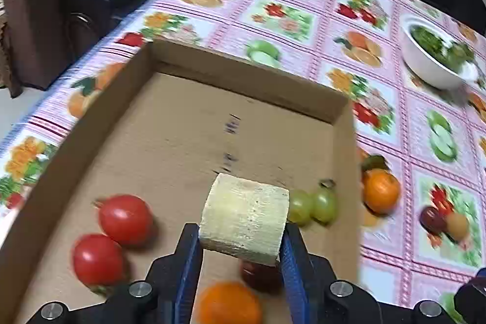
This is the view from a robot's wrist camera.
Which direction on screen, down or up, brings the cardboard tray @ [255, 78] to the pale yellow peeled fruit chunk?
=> down
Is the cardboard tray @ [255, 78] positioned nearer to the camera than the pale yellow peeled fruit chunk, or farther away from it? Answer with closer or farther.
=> farther
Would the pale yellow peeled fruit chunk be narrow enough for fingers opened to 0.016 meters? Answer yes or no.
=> no
